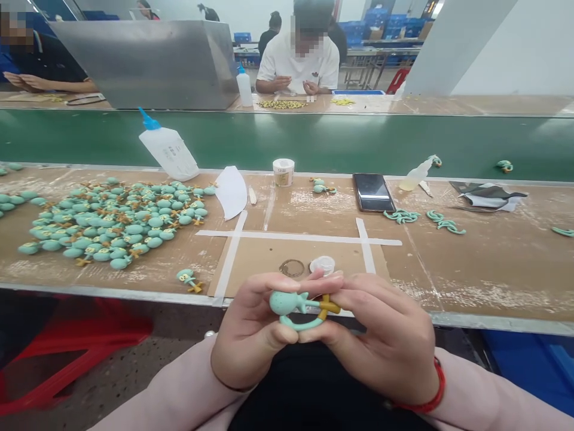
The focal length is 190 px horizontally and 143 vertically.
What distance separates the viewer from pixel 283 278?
0.462ft

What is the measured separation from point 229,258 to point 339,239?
0.687ft

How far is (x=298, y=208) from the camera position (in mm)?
434

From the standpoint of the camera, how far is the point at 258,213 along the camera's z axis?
41.9cm

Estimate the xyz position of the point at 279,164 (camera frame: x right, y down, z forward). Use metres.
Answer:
(-0.018, -0.155, 0.434)

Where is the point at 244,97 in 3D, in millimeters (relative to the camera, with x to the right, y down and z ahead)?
(-209, -767, 922)

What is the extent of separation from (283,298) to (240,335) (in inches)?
2.30

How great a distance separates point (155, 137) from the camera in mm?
393

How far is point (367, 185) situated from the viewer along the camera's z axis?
47.9 cm

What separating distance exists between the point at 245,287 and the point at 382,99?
1.376 metres

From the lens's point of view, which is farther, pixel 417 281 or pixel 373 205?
pixel 373 205

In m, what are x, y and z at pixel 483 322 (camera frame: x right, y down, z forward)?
(0.285, 0.205, 0.281)

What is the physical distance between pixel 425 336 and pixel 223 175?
54.0cm

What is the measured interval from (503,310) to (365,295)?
0.328 metres

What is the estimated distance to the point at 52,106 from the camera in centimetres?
97.8

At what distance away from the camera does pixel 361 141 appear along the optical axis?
1894 millimetres

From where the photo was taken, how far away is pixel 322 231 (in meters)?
0.384

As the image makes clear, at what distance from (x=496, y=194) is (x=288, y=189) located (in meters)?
0.476

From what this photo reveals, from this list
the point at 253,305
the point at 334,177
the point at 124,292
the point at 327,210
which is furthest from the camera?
the point at 334,177

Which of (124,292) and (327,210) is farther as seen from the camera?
(327,210)

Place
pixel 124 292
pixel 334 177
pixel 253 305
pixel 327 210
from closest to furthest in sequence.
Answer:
pixel 253 305
pixel 124 292
pixel 327 210
pixel 334 177

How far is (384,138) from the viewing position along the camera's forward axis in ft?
6.468
